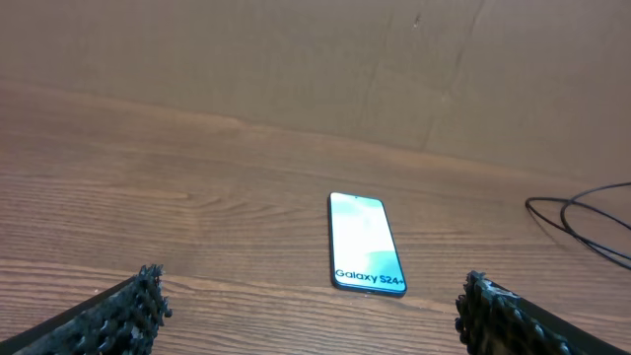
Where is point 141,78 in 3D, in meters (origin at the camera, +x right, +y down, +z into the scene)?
(-0.304, -0.174, 0.554)

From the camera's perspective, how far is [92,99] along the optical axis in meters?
0.54

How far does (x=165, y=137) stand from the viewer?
0.48 m

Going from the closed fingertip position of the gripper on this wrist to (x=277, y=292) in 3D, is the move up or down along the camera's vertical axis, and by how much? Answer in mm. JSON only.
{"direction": "down", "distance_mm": 70}

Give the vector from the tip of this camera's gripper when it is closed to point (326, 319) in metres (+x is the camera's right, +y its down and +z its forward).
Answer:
(0.010, 0.089, 0.182)

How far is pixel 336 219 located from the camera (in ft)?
1.25

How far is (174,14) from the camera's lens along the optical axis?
1.663 ft

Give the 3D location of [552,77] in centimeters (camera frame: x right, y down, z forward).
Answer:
(44.8, -19.1, 60.0)

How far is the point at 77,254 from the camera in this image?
28.0cm

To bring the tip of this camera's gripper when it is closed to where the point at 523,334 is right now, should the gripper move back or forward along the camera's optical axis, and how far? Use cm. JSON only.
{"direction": "back", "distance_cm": 2.4}

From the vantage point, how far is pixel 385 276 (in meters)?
0.32

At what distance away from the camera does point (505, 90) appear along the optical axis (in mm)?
608

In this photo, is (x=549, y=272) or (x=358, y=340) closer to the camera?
(x=358, y=340)

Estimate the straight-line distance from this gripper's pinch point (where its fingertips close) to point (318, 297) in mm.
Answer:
214

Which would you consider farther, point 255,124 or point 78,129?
point 255,124

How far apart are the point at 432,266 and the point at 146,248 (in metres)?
0.30

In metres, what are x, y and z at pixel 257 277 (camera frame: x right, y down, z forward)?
(-0.055, 0.093, 0.299)

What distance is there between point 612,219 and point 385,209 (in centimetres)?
45.7

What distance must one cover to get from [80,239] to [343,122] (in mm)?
456

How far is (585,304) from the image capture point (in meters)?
0.36

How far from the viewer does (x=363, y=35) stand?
54.4 cm

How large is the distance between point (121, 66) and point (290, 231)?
43.1 centimetres

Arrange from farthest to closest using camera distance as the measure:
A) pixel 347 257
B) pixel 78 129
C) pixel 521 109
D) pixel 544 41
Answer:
pixel 521 109 > pixel 544 41 > pixel 78 129 > pixel 347 257

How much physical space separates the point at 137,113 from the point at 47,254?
315mm

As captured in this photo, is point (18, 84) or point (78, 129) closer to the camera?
point (78, 129)

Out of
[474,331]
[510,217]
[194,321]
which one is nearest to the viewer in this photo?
[474,331]

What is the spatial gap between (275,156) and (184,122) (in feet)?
0.56
